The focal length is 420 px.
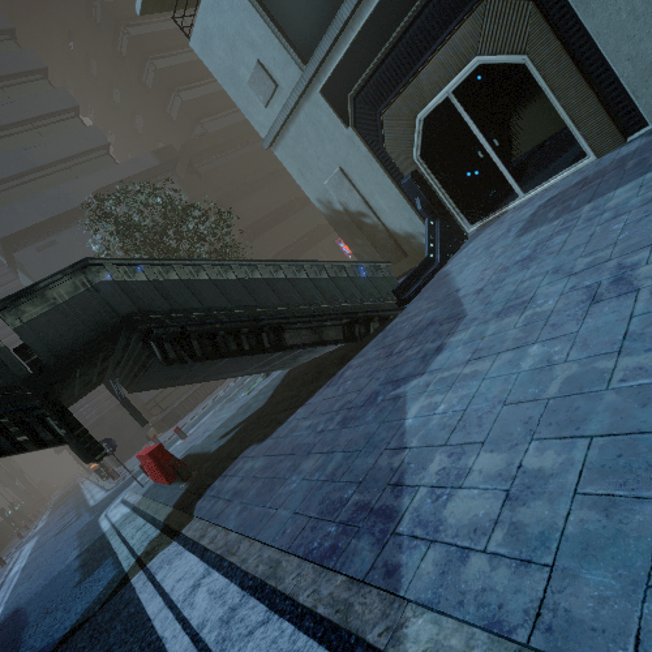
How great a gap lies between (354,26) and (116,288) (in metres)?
8.29

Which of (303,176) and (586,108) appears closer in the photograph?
(586,108)

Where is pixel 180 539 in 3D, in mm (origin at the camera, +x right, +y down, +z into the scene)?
(-2157, 3179, 6592)

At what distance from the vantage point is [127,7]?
105 feet

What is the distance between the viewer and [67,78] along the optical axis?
1646 inches

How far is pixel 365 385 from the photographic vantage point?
6302 millimetres

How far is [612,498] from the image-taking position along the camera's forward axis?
79.8 inches

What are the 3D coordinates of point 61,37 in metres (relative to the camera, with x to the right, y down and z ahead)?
(-23.36, -25.77, 37.32)

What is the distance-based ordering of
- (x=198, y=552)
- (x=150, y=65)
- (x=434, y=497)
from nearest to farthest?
(x=434, y=497) < (x=198, y=552) < (x=150, y=65)

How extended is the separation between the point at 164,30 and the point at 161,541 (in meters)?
39.1

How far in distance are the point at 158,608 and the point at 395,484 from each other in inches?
133

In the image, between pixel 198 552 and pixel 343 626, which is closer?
pixel 343 626

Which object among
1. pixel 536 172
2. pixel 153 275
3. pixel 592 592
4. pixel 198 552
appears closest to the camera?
pixel 592 592

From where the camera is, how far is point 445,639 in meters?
2.11

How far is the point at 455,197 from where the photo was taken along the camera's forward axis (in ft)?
35.4

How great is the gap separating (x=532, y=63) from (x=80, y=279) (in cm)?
914

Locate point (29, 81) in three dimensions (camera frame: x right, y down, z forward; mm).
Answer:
(-18784, -15632, 26984)

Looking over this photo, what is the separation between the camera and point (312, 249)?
109ft

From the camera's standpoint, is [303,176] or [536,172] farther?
[303,176]

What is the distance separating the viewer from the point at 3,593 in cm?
1470

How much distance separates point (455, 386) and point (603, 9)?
754cm

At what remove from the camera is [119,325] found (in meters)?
6.55

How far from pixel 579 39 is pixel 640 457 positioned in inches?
334
